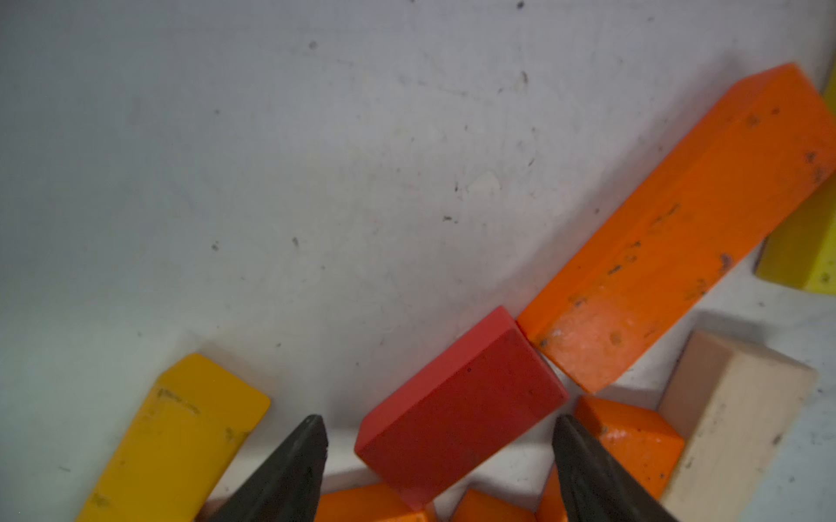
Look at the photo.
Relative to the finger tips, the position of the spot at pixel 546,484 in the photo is lower.
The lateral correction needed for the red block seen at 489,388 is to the right.
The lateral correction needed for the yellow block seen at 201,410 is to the left.
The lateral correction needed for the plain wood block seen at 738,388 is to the right.
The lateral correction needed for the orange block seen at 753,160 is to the right.
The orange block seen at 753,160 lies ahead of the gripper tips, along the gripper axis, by 1.5 cm.
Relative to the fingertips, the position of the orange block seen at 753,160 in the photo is higher.
